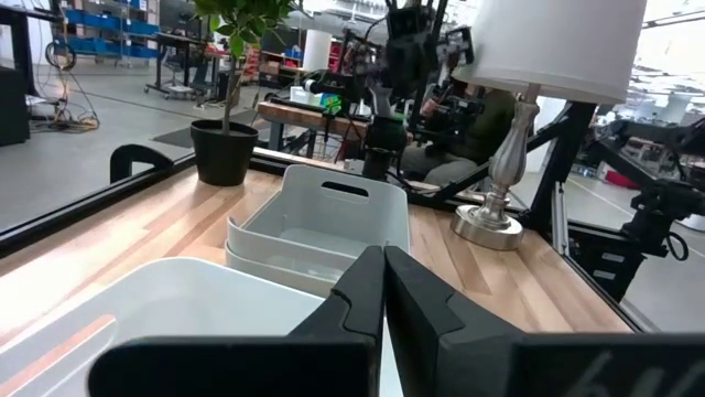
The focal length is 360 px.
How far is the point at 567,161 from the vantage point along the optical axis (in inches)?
28.19

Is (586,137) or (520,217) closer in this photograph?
(586,137)

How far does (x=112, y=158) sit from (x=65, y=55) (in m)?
5.217

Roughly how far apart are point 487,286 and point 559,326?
0.098 m

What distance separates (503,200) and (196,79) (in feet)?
20.308

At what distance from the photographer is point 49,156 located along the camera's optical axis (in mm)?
2881

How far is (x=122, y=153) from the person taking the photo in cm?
61.4

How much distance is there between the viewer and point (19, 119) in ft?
9.877

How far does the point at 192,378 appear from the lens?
0.112ft

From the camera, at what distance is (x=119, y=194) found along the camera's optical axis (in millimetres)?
526

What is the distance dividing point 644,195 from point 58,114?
4965mm

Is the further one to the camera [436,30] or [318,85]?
[318,85]

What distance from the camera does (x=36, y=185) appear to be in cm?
239.3

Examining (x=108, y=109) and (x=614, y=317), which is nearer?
(x=614, y=317)

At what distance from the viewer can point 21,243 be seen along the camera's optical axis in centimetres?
38.0

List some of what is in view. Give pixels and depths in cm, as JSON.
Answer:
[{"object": "potted plant", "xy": [224, 149], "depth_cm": 62.0}]

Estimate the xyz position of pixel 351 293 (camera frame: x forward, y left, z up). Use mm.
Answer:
(72, 1, -19)

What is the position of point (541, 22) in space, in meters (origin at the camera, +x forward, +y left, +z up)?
(0.479, -0.254, 0.243)
